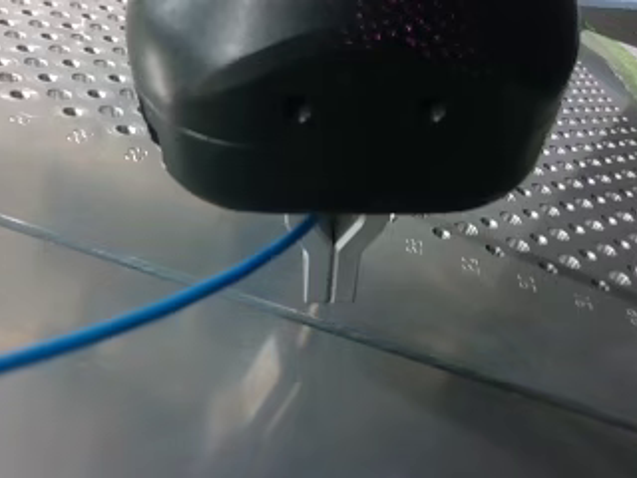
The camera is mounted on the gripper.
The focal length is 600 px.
The camera is separated from the surface at (134, 114) by 23 cm.
The camera is separated from the surface at (98, 383) by 12 cm.
The camera is separated from the surface at (247, 369) by 14 cm.
The camera is separated from the surface at (580, 162) by 33 cm.
The camera is separated from the surface at (299, 261) by 18 cm.
The camera is separated from the surface at (488, 363) by 17 cm.
